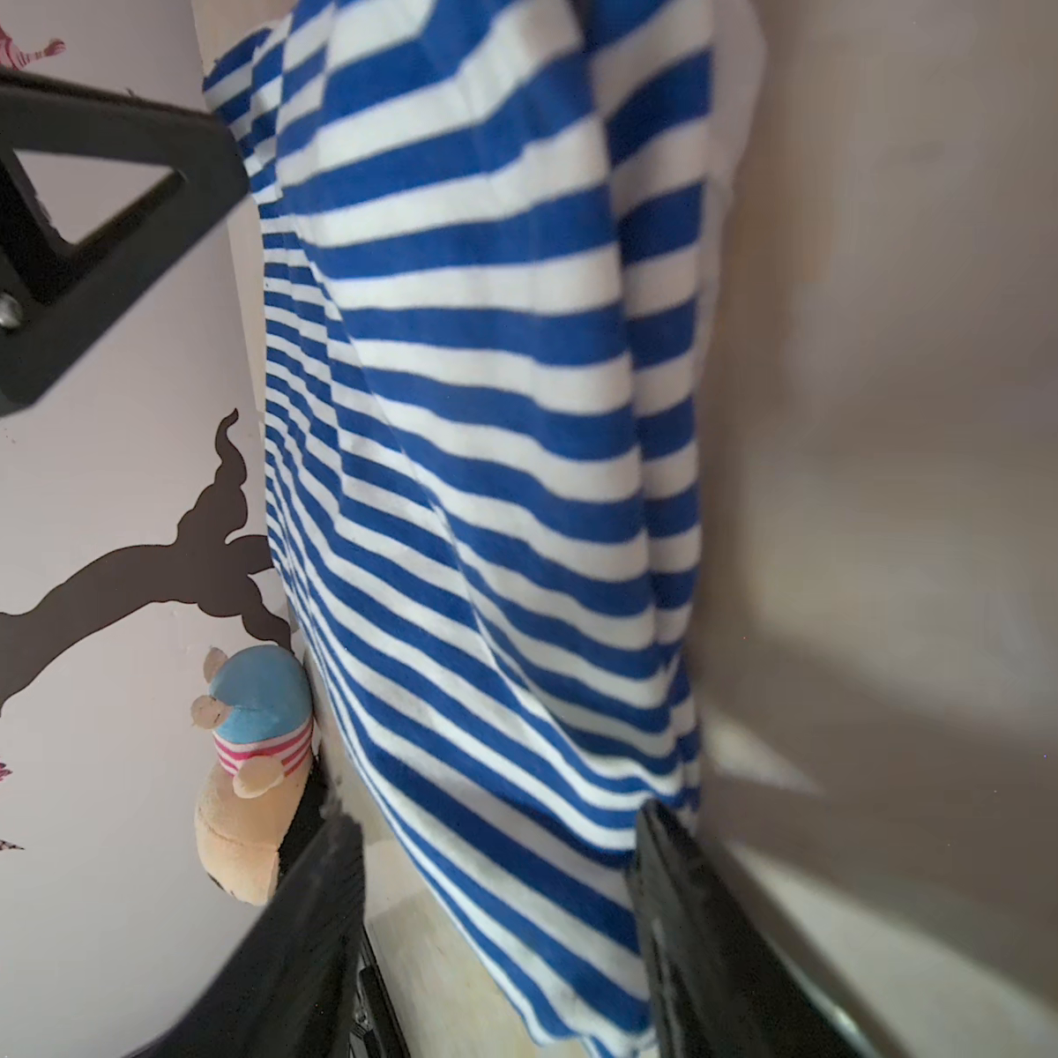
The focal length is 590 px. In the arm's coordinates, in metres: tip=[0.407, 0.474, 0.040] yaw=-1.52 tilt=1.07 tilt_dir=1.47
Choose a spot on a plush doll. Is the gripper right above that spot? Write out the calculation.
Plush doll: pixel (253, 711)
Spot straight below the gripper: (591, 813)
Gap right in the image: about -0.334 m
Gap up in the image: about -0.179 m (measured parallel to the ground, though from here the point appears above the landing spot)
Image right, in the arm's axes = (cos(yaw), sin(yaw)) = (cos(-1.52), sin(-1.52)) = (0.051, -0.999)
Image up, in the arm's axes = (-sin(yaw), cos(yaw)) = (0.999, 0.051)
Move = gap right * image right + gap up * image up = -0.334 * (0.051, -0.999) + (-0.179) * (0.999, 0.051) = (-0.196, 0.325) m
Goal = tip + move = (0.407, 0.474) + (-0.196, 0.325) = (0.211, 0.799) m
Distance to move = sqrt((-0.196)^2 + 0.325^2) = 0.380 m
Lined up (within 0.02 m)? 0.380 >= 0.02, so no
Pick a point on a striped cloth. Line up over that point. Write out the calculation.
Striped cloth: pixel (471, 145)
Spot straight below the gripper: (591, 813)
Gap right in the image: about -0.006 m
Gap up in the image: about 0.094 m
Image right, in the arm's axes = (cos(yaw), sin(yaw)) = (cos(-1.52), sin(-1.52)) = (0.051, -0.999)
Image up, in the arm's axes = (-sin(yaw), cos(yaw)) = (0.999, 0.051)
Move = gap right * image right + gap up * image up = -0.006 * (0.051, -0.999) + 0.094 * (0.999, 0.051) = (0.094, 0.011) m
Goal = tip + move = (0.407, 0.474) + (0.094, 0.011) = (0.501, 0.485) m
Distance to move = sqrt(0.094^2 + 0.011^2) = 0.095 m
Lined up before moving (within 0.02 m)? 0.095 >= 0.02, so no
